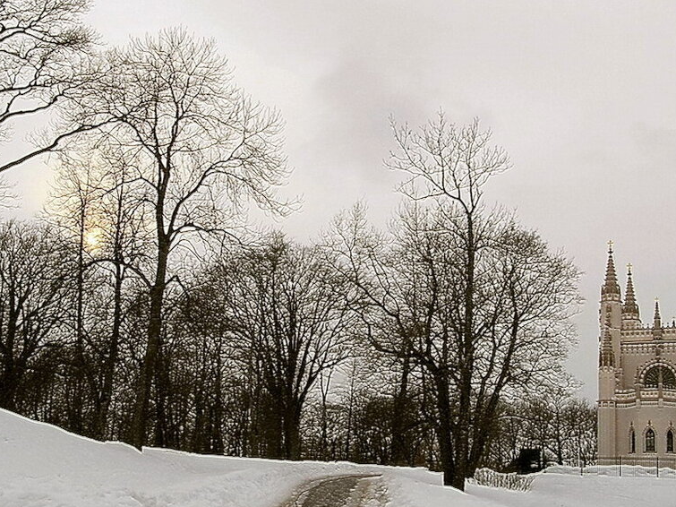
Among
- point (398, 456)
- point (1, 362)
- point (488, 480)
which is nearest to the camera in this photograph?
point (488, 480)

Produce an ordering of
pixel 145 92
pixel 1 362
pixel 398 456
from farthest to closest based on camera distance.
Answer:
pixel 398 456, pixel 1 362, pixel 145 92

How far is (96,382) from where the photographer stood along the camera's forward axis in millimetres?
40258

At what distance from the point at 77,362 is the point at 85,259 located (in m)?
7.18

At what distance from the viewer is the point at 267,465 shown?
31897 millimetres

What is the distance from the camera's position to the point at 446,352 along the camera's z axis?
26.8 m

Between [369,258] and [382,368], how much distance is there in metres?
4.15

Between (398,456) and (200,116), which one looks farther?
(398,456)

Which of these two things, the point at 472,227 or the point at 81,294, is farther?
the point at 81,294

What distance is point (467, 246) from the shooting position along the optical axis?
2760 centimetres

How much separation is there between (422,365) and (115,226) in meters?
13.5

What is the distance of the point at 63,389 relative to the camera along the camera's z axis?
4914 cm

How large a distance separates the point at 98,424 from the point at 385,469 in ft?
43.1

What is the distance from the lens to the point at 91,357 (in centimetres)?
3920

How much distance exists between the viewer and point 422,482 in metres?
26.1

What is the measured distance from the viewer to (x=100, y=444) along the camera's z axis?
22.3m

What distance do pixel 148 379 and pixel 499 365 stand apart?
1263 centimetres

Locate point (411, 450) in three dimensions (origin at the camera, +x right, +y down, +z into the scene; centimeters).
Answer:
(471, 1260, 5355)

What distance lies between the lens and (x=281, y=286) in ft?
165

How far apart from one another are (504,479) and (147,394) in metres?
16.2

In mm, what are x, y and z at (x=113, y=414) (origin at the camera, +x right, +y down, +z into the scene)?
(-12085, 8671, 45981)

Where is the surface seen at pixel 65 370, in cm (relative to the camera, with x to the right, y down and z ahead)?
(-1292, 557, 4073)

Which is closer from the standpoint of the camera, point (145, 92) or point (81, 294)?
point (145, 92)
